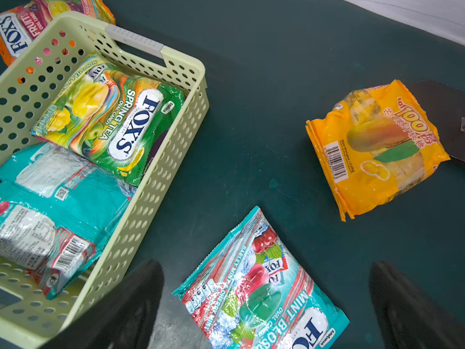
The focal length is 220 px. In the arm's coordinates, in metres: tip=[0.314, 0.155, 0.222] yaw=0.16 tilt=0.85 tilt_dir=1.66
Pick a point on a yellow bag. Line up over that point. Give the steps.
Yellow bag: pixel (375, 149)
Where the gripper would land: (251, 255)
Error right in the image ≈ 0.163 m
Error up in the image ≈ 0.126 m
Image right, in the arm's axes = (cos(yaw), sin(yaw)) = (cos(0.16), sin(0.16)) = (0.987, 0.159)
Image up, in the arm's axes = (-sin(yaw), cos(yaw)) = (-0.159, 0.987)
Move = error right × image right + error up × image up = 0.163 × (0.987, 0.159) + 0.126 × (-0.159, 0.987) = (0.141, 0.150) m
Goal = tip + move = (0.314, 0.155) + (0.141, 0.150) = (0.455, 0.305) m
Distance to move = √(0.141² + 0.150²) = 0.206 m
Lined up to begin with (within 0.02 m)? 0.206 ≥ 0.02, so no
